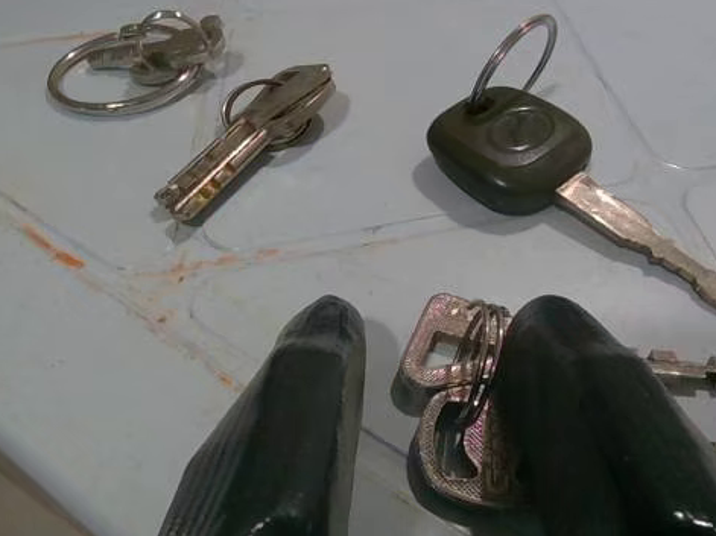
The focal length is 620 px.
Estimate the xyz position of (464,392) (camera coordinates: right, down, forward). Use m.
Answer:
(0.018, 0.021, 0.104)

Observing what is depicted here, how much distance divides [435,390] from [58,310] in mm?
72

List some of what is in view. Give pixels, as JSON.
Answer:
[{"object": "ring", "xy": [488, 346]}]

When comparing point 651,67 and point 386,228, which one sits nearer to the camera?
point 386,228

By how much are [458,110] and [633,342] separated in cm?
6.7

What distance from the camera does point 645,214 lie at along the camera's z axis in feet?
0.434

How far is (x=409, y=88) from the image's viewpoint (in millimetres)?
166

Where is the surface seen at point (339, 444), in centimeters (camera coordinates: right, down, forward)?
(-0.2, 2.0, 7.1)

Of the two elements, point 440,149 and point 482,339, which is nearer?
point 482,339

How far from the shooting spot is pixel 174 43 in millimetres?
173

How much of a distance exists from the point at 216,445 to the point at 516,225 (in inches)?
3.27

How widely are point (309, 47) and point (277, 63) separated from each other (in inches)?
0.49

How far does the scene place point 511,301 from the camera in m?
0.117

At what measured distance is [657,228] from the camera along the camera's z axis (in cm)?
12.9

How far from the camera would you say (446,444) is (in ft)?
0.323

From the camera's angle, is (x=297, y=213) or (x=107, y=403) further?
(x=297, y=213)

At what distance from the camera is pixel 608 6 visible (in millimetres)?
200

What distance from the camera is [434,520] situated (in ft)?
0.306
